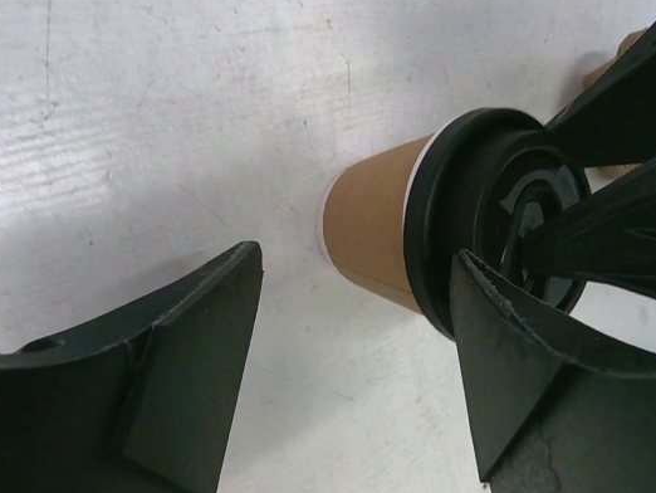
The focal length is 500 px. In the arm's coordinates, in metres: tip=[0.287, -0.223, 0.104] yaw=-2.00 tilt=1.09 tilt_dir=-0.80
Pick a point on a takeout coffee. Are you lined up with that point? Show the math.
Takeout coffee: at (376, 223)
Spot straight below the gripper: (249, 251)
Offset right in the picture ≈ 0.025 m
Offset up in the picture ≈ 0.012 m
Picture right, in the arm's axes = (cos(yaw), sin(yaw)) = (cos(-2.00), sin(-2.00)) = (-0.416, -0.909)
Picture up, in the arm's axes = (-sin(yaw), cos(yaw)) = (0.909, -0.416)
Move = offset right × picture right + offset up × picture up = 0.025 × (-0.416, -0.909) + 0.012 × (0.909, -0.416) = (0.001, -0.028) m
Goal = tip + move = (0.287, -0.223) + (0.001, -0.028) = (0.288, -0.251) m
Length of the move = √(0.001² + (-0.028)²) = 0.028 m
Lined up (within 0.02 m)? 0.028 ≥ 0.02, so no
